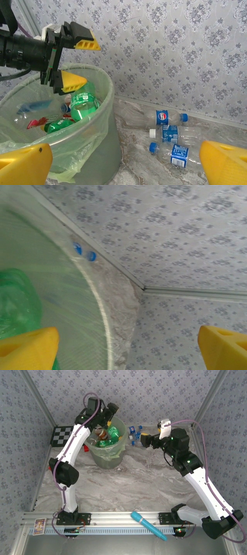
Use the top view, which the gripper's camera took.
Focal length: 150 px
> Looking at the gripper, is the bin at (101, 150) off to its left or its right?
For the bin at (101, 150), it's left.
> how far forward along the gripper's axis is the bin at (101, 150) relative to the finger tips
Looks like 18.4 cm.
